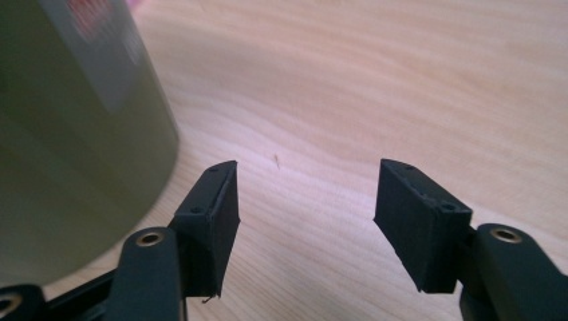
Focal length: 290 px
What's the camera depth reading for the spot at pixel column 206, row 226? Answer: 6.9cm.
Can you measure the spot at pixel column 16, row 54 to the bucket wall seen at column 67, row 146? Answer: 3.8cm.
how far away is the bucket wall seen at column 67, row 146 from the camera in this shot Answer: 11.8cm.
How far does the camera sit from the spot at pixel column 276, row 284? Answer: 14.7cm.
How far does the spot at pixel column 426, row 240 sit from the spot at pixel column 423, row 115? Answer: 15.0cm.
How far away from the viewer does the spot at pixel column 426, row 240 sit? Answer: 7.3cm.
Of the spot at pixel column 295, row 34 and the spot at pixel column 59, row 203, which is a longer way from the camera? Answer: The spot at pixel column 295, row 34.
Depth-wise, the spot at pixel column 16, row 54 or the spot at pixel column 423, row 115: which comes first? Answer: The spot at pixel column 16, row 54.
